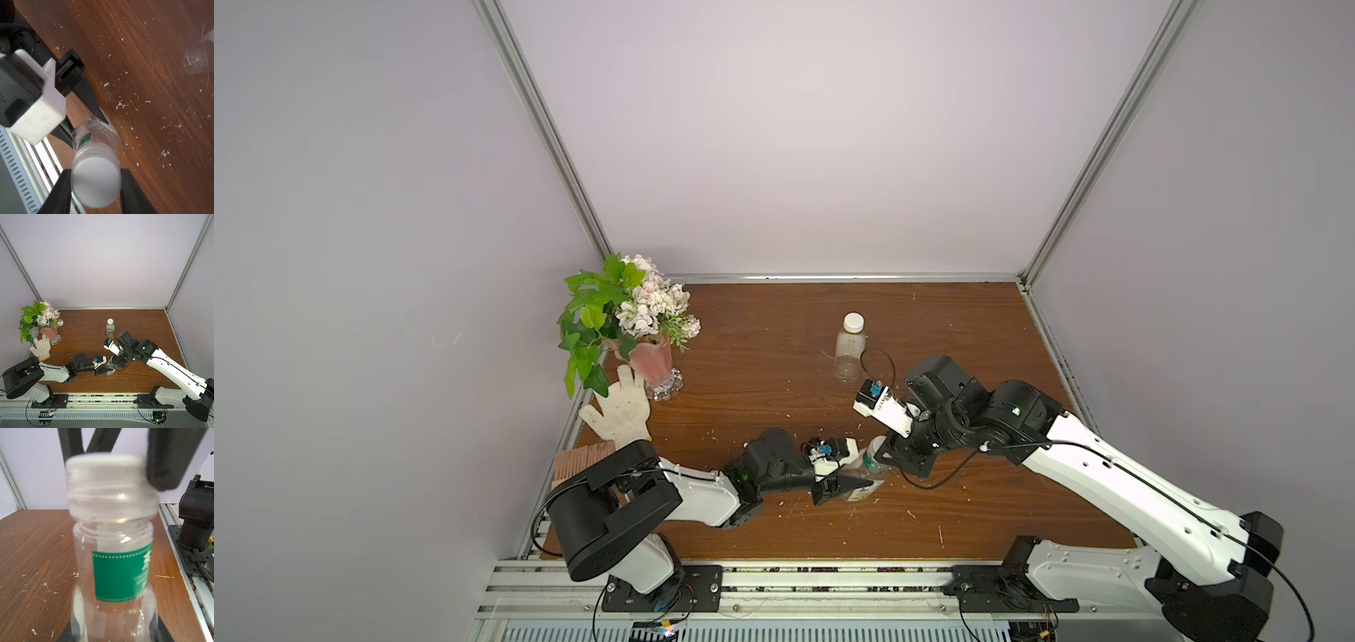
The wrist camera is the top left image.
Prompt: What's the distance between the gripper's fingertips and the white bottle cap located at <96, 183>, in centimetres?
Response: 1.2 cm

